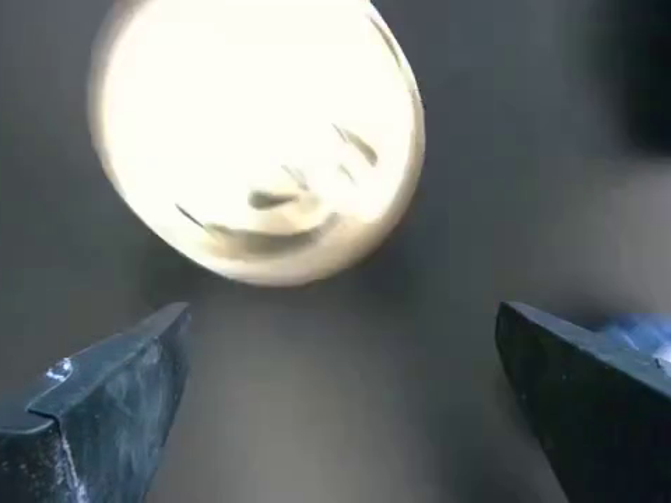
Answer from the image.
The depth gap between the spot at x=37, y=74 and the farther spot at x=569, y=134 is 3.5 cm.
The depth gap between the spot at x=48, y=105 and the farther spot at x=597, y=139 is 3.5 cm.
The depth gap between the spot at x=590, y=380 and the farther spot at x=554, y=192 is 11.7 cm.
In camera coordinates, the spot at x=389, y=270 has a depth of 18.7 cm.
